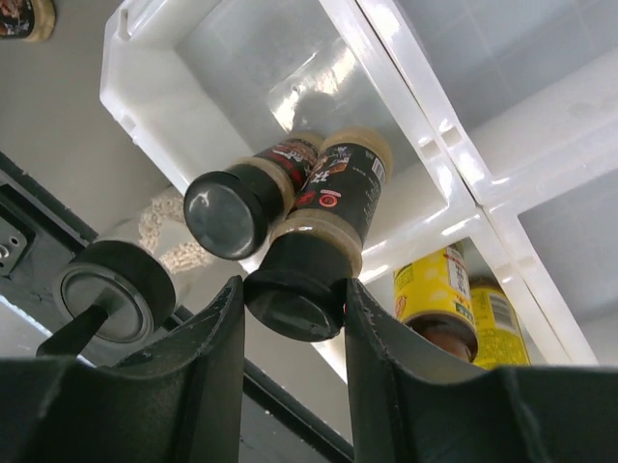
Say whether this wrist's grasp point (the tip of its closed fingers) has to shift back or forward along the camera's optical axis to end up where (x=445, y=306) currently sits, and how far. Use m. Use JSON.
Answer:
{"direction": "forward", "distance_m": 0.024}

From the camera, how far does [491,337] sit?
0.714 ft

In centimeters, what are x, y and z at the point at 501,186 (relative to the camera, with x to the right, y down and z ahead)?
(8.2, -2.0, 16.0)

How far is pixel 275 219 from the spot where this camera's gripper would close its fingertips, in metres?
0.033

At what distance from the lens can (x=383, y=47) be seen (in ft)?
0.475

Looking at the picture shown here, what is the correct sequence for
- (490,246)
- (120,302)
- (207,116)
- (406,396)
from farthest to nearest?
(207,116) > (120,302) > (490,246) > (406,396)

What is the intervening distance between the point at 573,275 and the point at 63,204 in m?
0.397

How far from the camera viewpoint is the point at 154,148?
18.6 centimetres

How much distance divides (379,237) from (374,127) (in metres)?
0.084

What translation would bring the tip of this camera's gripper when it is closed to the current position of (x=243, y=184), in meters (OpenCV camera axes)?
(-0.023, -0.040, 0.005)

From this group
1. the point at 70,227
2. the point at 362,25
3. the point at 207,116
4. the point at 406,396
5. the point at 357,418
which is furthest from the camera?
the point at 70,227

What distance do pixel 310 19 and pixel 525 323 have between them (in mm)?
201

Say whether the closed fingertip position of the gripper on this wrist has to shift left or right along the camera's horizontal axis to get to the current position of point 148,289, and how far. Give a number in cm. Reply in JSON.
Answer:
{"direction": "left", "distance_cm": 8.2}

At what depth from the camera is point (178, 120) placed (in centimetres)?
20.7

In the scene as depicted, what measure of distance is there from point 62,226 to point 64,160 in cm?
7.7

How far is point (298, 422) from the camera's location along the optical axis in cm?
40.7

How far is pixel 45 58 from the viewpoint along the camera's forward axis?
25.7 centimetres

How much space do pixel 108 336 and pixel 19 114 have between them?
0.638 feet

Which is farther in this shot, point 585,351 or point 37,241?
point 37,241

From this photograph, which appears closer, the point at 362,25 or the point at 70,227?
the point at 362,25

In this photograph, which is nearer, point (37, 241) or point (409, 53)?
point (409, 53)

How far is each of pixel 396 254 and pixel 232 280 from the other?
0.284 feet

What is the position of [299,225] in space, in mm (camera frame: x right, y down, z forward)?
(-3, -4, 144)

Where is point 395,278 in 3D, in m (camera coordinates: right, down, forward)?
(0.049, 0.025, 0.214)

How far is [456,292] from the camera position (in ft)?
0.600

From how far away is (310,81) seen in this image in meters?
0.229

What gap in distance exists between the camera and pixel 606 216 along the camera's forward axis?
23.1cm
